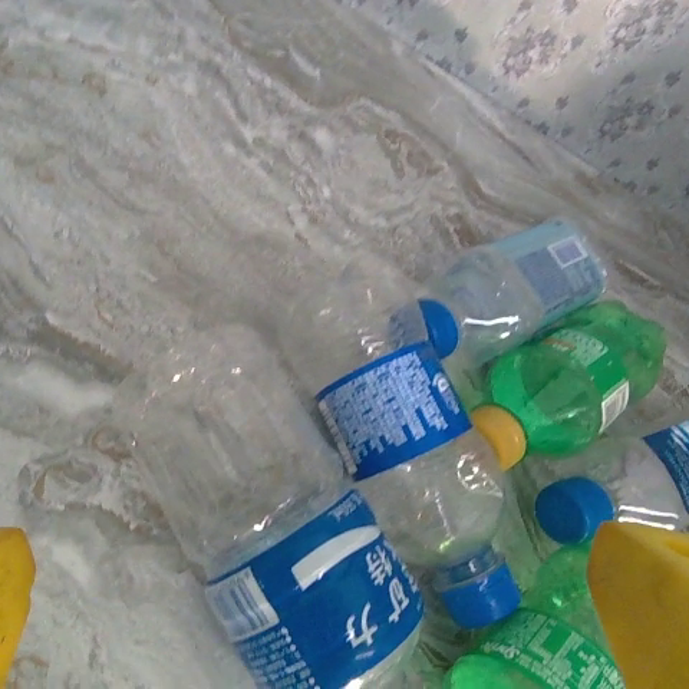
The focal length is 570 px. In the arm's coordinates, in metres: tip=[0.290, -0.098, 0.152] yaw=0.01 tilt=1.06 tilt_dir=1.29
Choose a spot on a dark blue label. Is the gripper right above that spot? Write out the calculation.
Dark blue label: at (307, 596)
Where the gripper would land: (130, 622)
Gap right in the image ≈ 0.038 m
Gap up in the image ≈ 0.005 m
Image right, in the arm's axes = (cos(yaw), sin(yaw)) = (cos(0.01), sin(0.01)) = (1.000, 0.010)
Image up, in the arm's axes = (-sin(yaw), cos(yaw)) = (-0.010, 1.000)
Move = gap right · image right + gap up · image up = 0.038 · (1.000, 0.010) + 0.005 · (-0.010, 1.000) = (0.038, 0.005) m
Goal = tip + move = (0.290, -0.098) + (0.038, 0.005) = (0.328, -0.093) m
Distance to move = √(0.038² + 0.005²) = 0.038 m
Lined up (within 0.02 m)? 0.038 ≥ 0.02, so no
